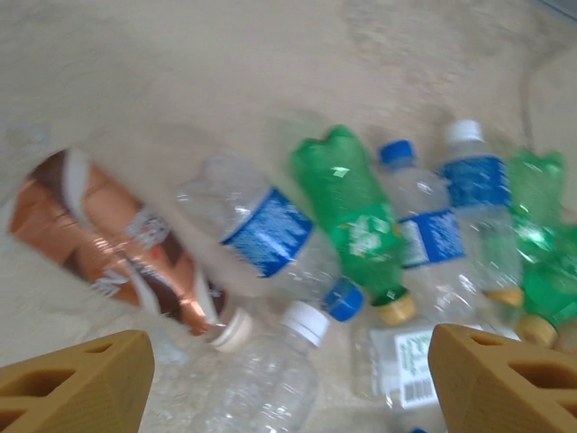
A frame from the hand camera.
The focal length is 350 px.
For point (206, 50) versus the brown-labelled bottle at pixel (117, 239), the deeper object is point (206, 50).
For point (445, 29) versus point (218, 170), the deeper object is point (445, 29).
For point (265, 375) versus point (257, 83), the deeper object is point (257, 83).
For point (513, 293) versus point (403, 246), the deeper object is point (513, 293).
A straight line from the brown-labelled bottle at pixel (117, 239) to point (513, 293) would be 13.9 in long.
